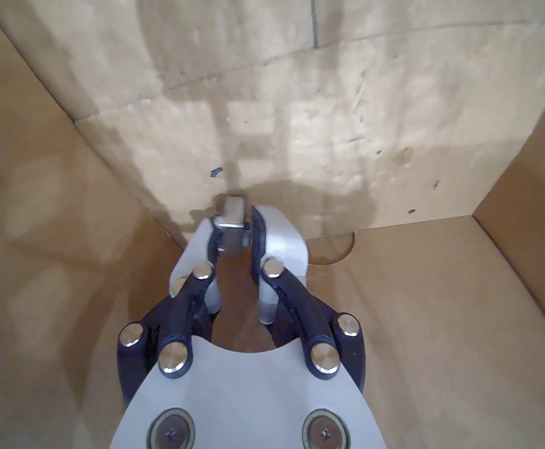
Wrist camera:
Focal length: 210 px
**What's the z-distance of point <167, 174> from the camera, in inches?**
approx. 4.3 inches

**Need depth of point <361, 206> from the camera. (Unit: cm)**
approx. 13.0 centimeters

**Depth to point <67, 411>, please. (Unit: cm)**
approx. 6.6 centimeters

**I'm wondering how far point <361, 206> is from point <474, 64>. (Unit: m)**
approx. 0.083 meters

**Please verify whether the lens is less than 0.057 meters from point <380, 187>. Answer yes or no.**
no

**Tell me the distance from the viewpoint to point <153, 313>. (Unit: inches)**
approx. 3.1 inches

